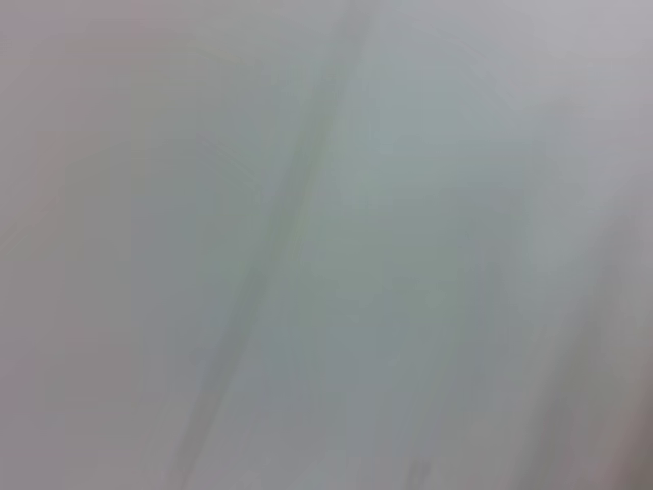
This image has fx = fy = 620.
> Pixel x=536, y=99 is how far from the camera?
About 0.742 metres
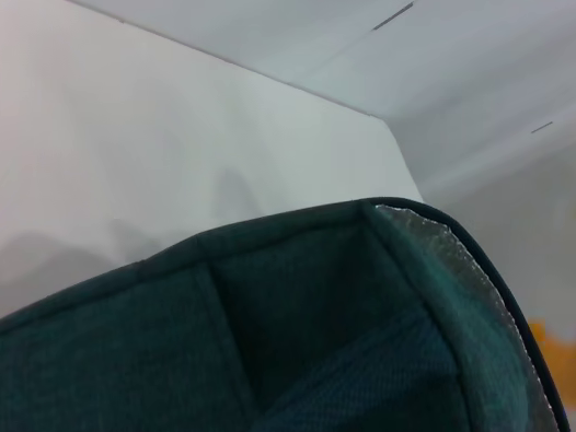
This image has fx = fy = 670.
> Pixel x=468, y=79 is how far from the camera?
About 0.864 metres
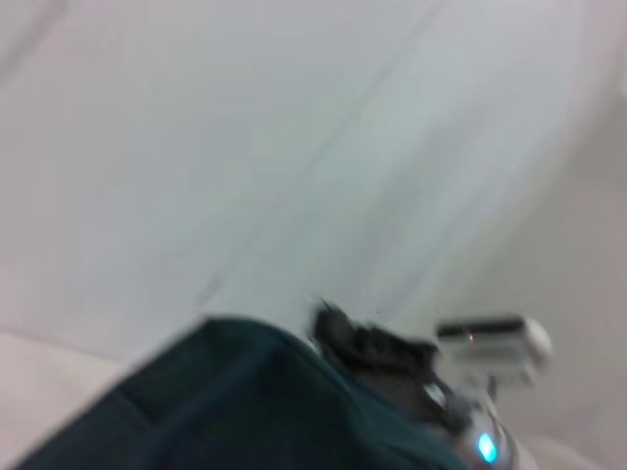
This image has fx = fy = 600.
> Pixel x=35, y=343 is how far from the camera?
About 0.575 metres
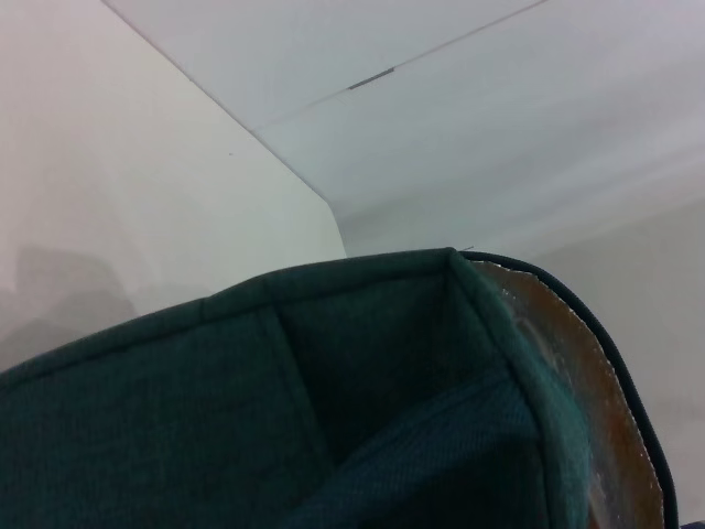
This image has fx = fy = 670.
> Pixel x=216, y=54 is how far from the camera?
About 0.497 metres
